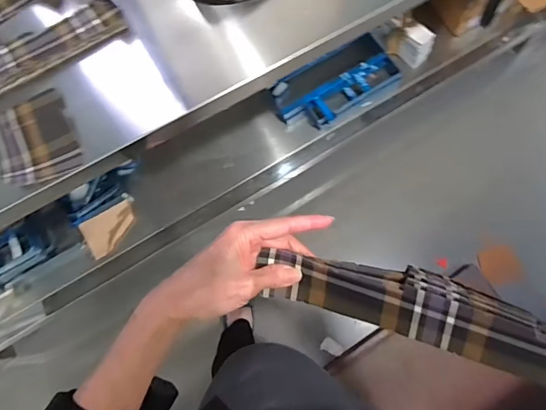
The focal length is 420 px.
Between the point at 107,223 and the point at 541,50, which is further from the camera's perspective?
the point at 541,50

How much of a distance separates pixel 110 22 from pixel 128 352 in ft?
1.698

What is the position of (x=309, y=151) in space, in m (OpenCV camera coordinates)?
(0.113, -0.164, 1.245)

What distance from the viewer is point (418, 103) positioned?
143.0cm

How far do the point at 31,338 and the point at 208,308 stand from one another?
126.8 centimetres

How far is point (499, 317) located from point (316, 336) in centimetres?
98.0

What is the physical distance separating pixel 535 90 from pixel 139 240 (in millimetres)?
1656

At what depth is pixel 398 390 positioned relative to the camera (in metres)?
1.294

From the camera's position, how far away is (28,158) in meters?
0.625

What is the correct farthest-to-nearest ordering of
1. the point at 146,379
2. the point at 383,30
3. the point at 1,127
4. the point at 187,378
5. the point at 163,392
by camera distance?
the point at 187,378
the point at 383,30
the point at 1,127
the point at 163,392
the point at 146,379

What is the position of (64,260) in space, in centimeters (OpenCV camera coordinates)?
(-58.7, 14.9, 128.8)

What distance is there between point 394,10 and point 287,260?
50.4cm

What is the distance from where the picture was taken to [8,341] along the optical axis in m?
1.348

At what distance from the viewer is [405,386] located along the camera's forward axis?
4.235 ft

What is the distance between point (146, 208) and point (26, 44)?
0.643 metres

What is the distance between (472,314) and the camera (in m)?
0.328

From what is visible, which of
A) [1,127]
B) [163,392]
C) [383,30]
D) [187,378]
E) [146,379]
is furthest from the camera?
[187,378]

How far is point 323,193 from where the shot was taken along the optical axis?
1.368 m

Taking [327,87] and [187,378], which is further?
[187,378]

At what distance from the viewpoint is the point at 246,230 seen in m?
0.367

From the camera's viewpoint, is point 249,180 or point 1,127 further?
point 249,180

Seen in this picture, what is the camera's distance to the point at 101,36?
0.662 metres

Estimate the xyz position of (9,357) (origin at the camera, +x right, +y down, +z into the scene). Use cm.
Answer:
(-77.7, 44.4, 139.0)
